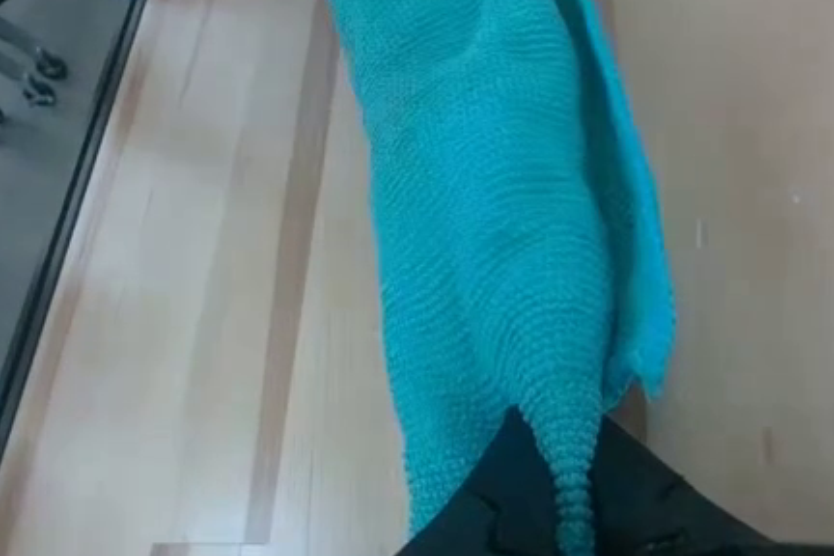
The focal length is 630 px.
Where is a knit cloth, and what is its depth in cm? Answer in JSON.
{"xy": [508, 224], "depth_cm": 11.5}
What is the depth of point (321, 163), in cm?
18.9
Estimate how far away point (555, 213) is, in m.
0.115
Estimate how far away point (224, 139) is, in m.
0.216
